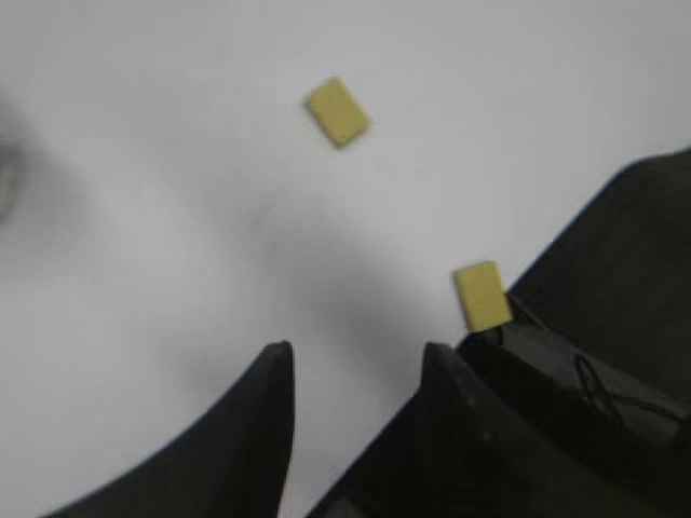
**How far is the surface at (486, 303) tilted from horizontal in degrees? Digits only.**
5

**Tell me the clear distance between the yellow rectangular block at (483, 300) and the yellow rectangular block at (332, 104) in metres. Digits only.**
0.086

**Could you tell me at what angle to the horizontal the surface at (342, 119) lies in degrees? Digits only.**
7

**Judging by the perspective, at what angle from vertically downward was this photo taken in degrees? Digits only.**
11

